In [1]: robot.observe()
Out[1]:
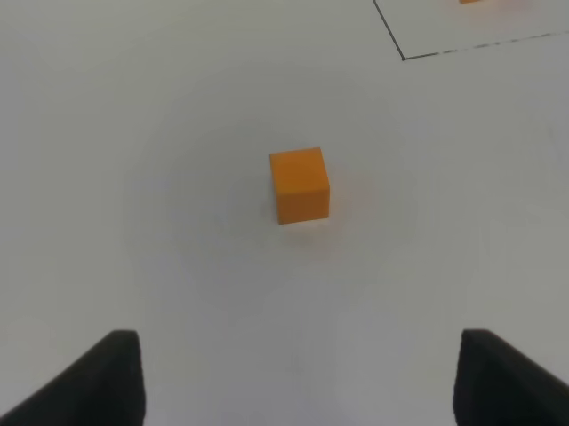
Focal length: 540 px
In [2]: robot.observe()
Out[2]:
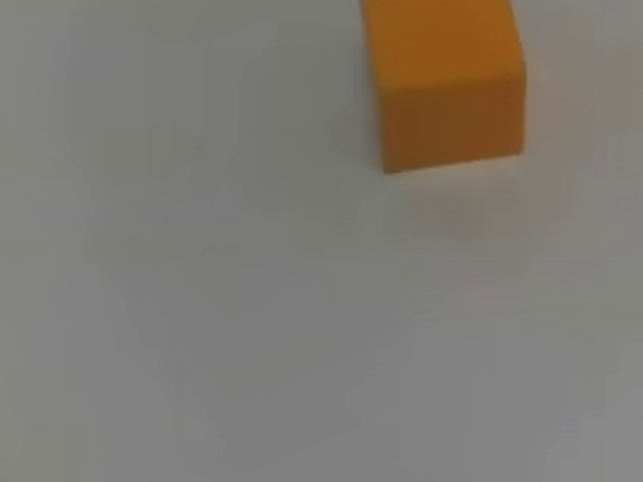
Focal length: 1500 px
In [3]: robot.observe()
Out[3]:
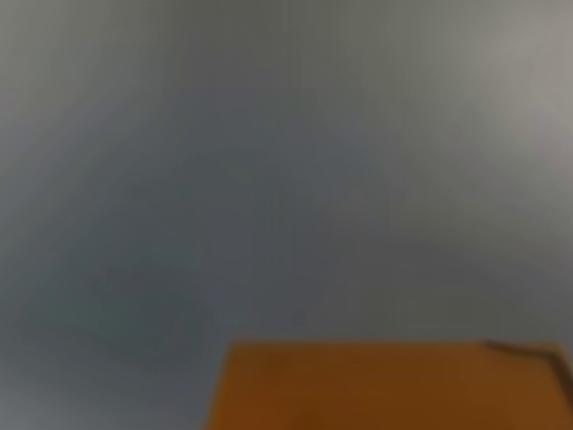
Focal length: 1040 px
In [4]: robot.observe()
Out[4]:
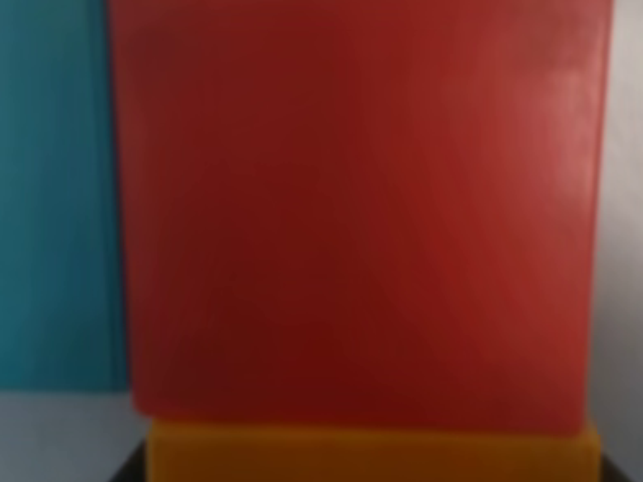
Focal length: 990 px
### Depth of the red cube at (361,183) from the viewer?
About 0.087 m

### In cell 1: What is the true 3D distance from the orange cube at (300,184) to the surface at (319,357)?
About 0.117 m

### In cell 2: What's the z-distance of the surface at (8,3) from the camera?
About 0.443 m

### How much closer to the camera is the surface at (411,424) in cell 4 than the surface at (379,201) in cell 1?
0.321 m

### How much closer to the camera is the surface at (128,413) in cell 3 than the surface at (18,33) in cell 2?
0.241 m

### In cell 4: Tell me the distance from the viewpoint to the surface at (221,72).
About 0.086 m

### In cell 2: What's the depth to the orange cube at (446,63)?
About 0.370 m

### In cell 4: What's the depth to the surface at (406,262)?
About 0.088 m

